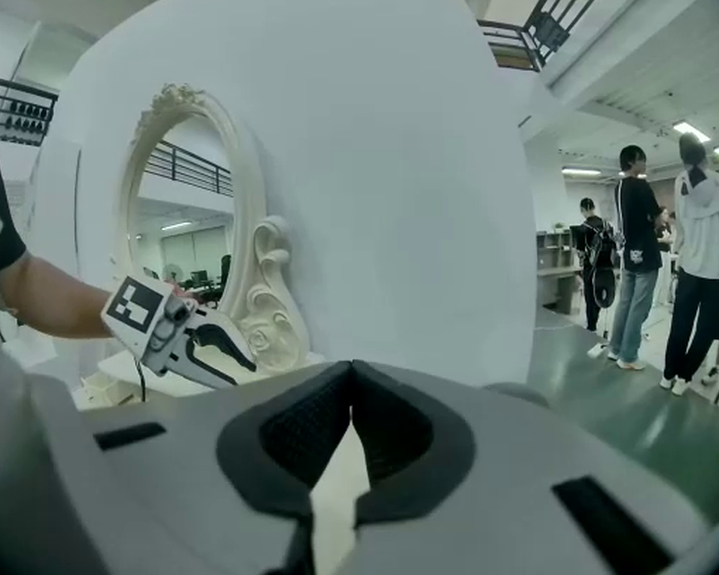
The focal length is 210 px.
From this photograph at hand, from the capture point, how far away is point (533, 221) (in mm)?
355

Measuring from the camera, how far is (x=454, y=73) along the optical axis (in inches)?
11.59

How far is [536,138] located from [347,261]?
13.543 feet

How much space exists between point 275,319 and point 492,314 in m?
0.44

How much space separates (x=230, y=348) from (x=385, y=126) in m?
0.46

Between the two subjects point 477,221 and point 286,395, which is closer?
point 286,395

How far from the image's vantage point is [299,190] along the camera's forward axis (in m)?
0.38

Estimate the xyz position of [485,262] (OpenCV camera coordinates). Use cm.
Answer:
(25.0, -4.4, 38.6)

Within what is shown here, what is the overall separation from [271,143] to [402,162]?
27.4 cm

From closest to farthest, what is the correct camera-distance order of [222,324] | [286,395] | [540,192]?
[286,395] → [222,324] → [540,192]

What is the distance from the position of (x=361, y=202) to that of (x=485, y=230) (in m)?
0.25

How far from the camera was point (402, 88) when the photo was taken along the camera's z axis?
12.35 inches

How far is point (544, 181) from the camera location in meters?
2.51

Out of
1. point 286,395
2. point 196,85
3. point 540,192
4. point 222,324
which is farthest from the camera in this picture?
point 540,192

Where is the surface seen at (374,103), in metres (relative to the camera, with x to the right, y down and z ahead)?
(0.032, -0.359, 0.327)

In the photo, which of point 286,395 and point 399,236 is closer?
point 286,395

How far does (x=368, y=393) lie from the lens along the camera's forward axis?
0.10 meters

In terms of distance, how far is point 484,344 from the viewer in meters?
0.42

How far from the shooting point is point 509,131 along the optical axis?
316 millimetres

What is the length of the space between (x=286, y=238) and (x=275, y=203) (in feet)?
0.26

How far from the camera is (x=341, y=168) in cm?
36.6

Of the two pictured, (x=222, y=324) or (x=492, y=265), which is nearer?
(x=222, y=324)

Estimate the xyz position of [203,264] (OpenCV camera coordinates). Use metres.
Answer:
(-3.138, -0.394, 3.690)
